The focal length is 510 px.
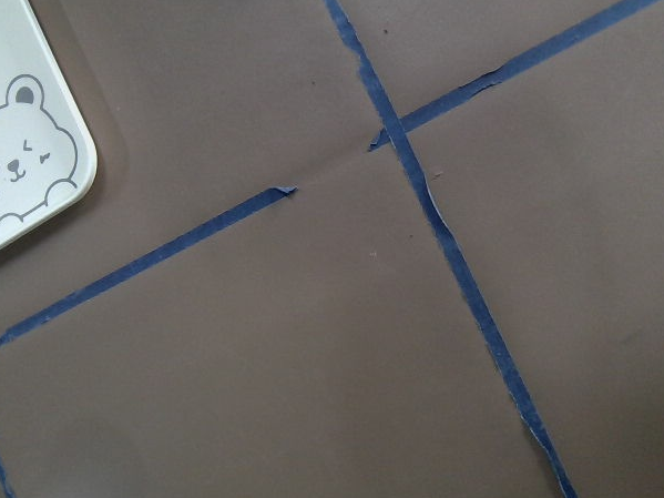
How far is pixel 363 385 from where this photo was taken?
1.098 feet

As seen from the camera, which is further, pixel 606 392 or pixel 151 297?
pixel 151 297

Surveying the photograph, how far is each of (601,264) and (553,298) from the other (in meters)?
0.033

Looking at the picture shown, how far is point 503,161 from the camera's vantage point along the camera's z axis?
1.004 feet

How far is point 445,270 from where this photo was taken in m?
0.318

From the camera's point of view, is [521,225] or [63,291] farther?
[63,291]

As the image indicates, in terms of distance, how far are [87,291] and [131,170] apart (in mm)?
97

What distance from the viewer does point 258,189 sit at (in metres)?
0.344

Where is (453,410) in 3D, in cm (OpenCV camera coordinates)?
(7.6, 10.1, 32.1)

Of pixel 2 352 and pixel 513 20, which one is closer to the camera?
pixel 513 20

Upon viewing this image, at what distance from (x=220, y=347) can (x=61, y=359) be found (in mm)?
133

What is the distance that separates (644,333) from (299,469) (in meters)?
0.230

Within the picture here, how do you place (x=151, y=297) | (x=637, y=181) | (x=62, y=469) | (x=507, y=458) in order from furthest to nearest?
(x=62, y=469)
(x=151, y=297)
(x=507, y=458)
(x=637, y=181)

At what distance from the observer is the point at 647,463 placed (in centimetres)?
29.7

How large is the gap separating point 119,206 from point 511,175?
26.9 cm

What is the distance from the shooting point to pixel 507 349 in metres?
0.312

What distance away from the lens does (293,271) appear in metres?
0.341

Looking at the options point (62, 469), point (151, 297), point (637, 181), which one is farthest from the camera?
point (62, 469)

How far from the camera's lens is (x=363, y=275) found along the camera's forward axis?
33.0cm

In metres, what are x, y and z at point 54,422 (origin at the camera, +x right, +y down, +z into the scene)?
(-0.214, 0.133, 0.394)

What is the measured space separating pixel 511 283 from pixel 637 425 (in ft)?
0.349

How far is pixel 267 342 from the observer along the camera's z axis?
1.143ft

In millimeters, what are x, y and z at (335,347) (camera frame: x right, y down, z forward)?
(2, 65, 337)
